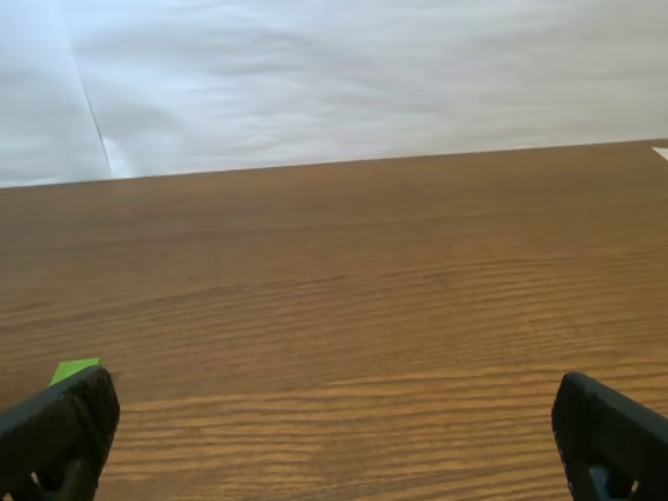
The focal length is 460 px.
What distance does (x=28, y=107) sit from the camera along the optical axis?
556mm

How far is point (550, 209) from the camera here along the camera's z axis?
0.50m

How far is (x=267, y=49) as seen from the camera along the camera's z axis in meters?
0.55

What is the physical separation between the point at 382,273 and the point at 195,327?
0.556 feet

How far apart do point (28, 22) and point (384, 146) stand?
1.459 ft

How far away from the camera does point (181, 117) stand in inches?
22.89

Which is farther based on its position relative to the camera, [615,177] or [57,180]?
[57,180]

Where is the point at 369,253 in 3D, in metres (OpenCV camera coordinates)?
(0.035, 0.003, 0.444)

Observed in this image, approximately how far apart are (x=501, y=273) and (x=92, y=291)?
1.223ft

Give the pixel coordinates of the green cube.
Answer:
[77, 369]

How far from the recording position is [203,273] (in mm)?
429

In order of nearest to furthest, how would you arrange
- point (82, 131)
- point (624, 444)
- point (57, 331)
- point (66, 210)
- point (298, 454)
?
point (624, 444), point (298, 454), point (57, 331), point (66, 210), point (82, 131)

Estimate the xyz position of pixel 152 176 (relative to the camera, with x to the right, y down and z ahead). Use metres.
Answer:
(-0.246, -0.101, 0.616)

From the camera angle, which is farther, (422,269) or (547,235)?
(547,235)

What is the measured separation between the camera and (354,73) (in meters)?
0.57

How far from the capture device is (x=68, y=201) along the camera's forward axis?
565 millimetres

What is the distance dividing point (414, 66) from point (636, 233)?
31.9cm

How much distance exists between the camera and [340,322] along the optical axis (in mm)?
367
